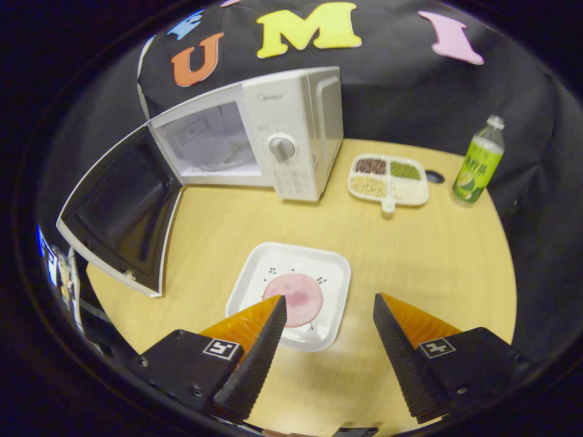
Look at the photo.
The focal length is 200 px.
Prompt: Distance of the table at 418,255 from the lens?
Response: About 24.3 cm.

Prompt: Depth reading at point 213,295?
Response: About 28.0 cm.

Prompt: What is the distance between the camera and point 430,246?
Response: About 24.5 cm.

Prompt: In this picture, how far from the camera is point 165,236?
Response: About 38.2 cm.

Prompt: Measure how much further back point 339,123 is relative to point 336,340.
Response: About 23.1 cm.

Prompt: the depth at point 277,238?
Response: About 32.6 cm.

